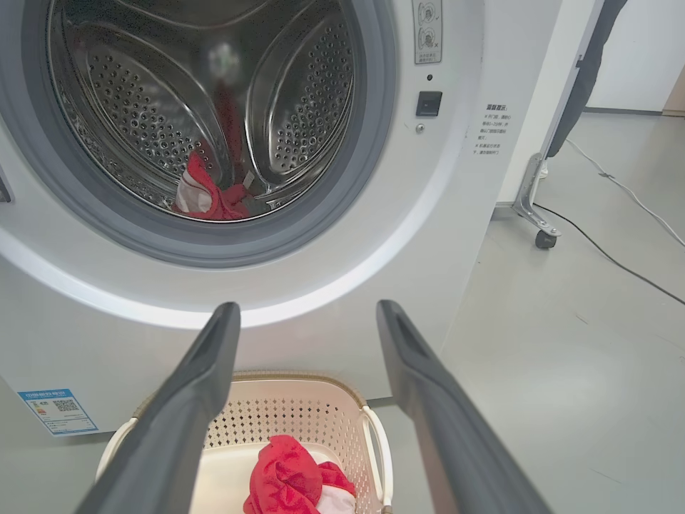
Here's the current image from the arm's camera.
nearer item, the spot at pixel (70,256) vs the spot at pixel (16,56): The spot at pixel (16,56).
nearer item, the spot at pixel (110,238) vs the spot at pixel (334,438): The spot at pixel (110,238).
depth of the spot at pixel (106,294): 31.4 cm.
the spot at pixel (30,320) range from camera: 30.3 cm.
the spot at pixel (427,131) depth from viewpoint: 30.4 cm.
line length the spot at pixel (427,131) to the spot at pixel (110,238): 29.3 cm.
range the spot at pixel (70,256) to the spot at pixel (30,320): 8.7 cm.
